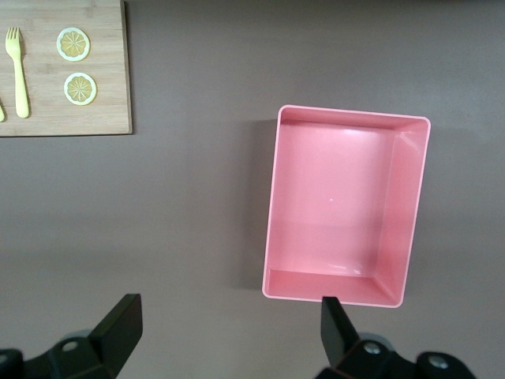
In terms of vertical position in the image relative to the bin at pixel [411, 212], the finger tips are further down.
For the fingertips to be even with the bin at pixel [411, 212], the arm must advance 34.3 centimeters.
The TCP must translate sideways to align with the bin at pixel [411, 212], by 27.7 centimeters to the right.
